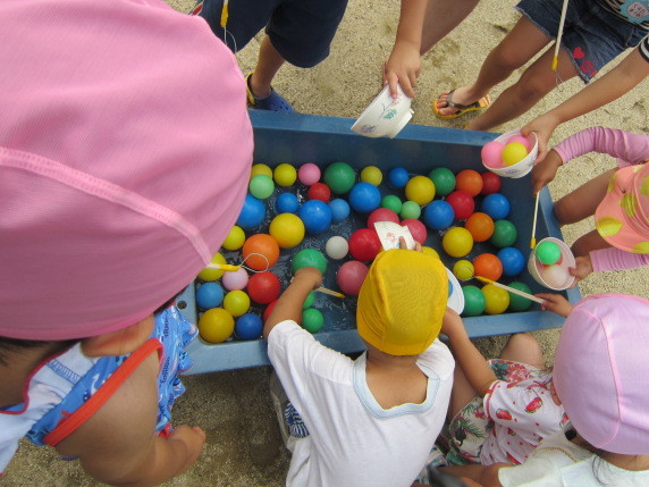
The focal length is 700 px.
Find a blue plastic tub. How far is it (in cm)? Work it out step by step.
Pixel: (380, 154)
Edge pixels: (183, 294), (547, 192)
Size in the image = sqrt((547 - 183)**2 + (294 - 192)**2) = 378 px
Actual size ~ 72.8 cm
Distance = focal length * actual size / size in the image = 700 * 72.8 / 378 = 134.8 cm
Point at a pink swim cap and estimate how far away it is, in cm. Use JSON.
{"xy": [629, 376], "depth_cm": 93.7}
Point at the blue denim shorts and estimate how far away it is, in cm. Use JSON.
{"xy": [580, 24], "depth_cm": 134.2}
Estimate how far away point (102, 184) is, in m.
0.583
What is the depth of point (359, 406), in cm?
101.1
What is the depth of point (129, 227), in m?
0.598
